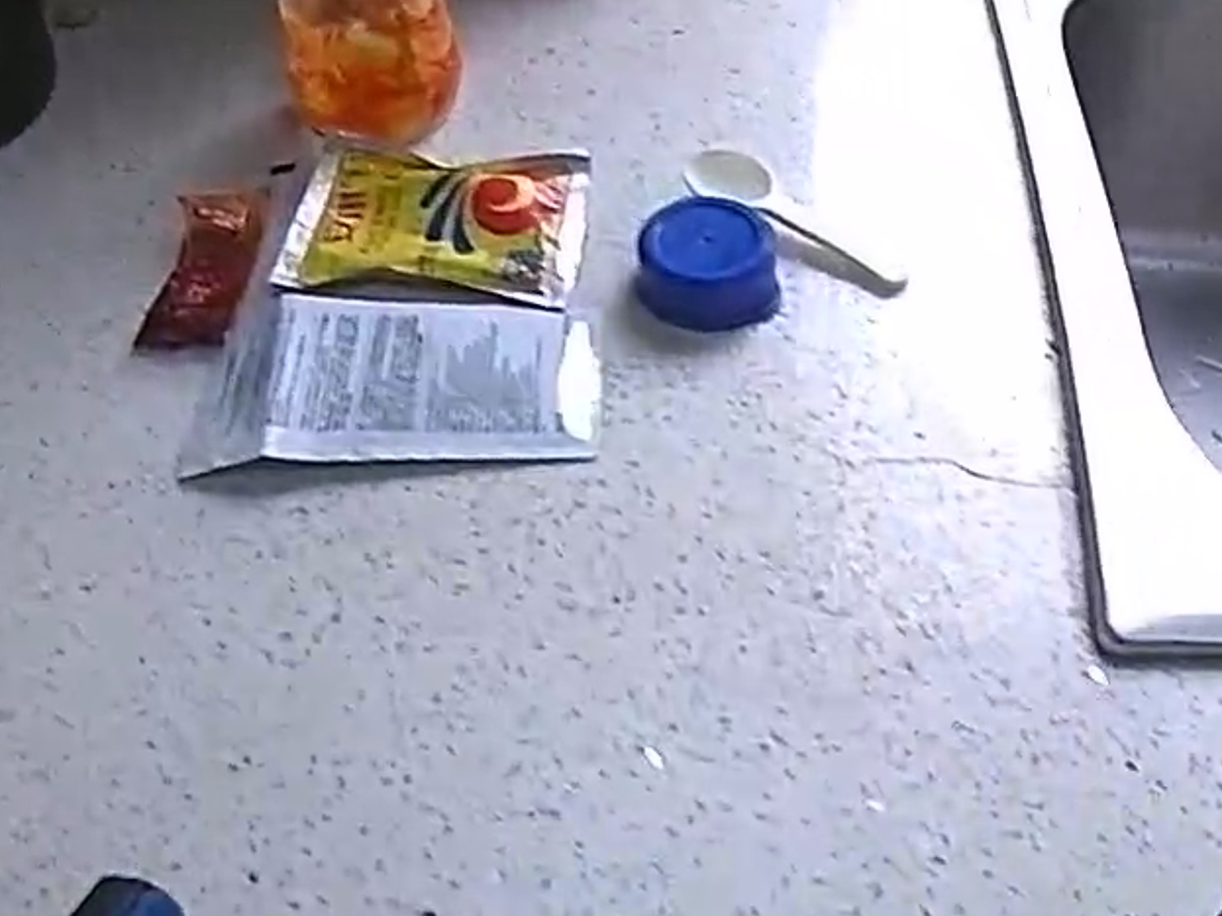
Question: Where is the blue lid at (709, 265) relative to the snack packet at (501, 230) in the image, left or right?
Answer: right

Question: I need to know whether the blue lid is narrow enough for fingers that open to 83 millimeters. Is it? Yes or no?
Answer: yes

